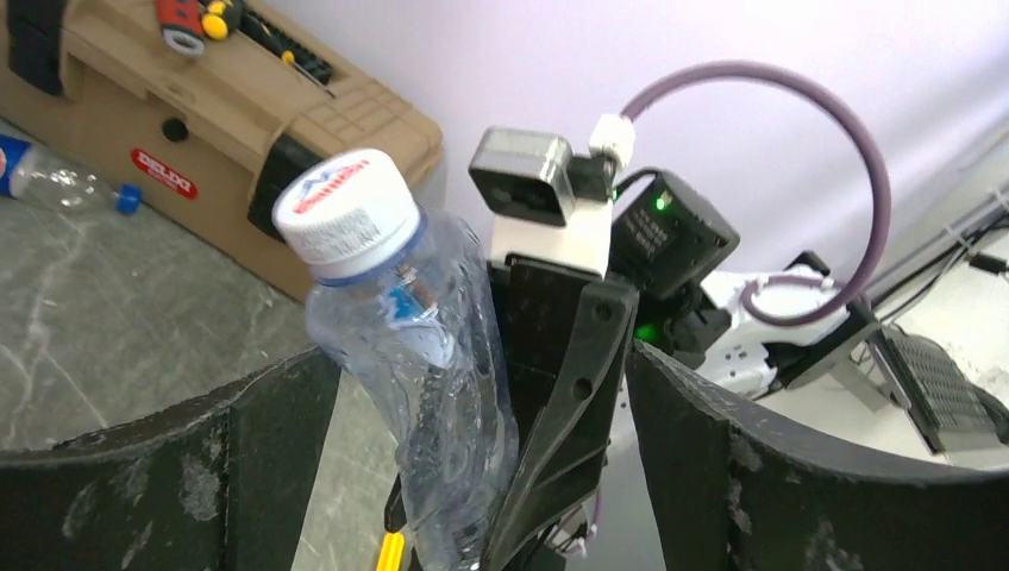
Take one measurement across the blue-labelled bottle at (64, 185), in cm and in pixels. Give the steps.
Real span: about 5.4 cm
Edge pixels: (57, 210), (72, 161)
Span in pixels = sqrt((72 - 57)^2 + (210 - 161)^2) = 51 px
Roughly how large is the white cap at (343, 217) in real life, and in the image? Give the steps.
Real span: about 3.1 cm
Edge pixels: (294, 249), (403, 180)
Span in pixels = sqrt((403 - 294)^2 + (249 - 180)^2) = 129 px
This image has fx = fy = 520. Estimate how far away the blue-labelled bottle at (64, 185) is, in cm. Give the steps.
Distance from the camera = focal length * real span / span in pixels = 520 * 5.4 / 51 = 55.1 cm
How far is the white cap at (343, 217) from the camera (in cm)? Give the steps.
Distance from the camera = focal length * real span / span in pixels = 520 * 3.1 / 129 = 12.5 cm
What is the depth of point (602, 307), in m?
0.217
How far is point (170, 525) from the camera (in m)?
0.074
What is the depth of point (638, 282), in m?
0.299
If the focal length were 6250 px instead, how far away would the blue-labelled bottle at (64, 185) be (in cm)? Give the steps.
Distance from the camera = focal length * real span / span in pixels = 6250 * 5.4 / 51 = 661.8 cm
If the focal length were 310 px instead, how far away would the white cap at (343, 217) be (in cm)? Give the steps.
Distance from the camera = focal length * real span / span in pixels = 310 * 3.1 / 129 = 7.4 cm
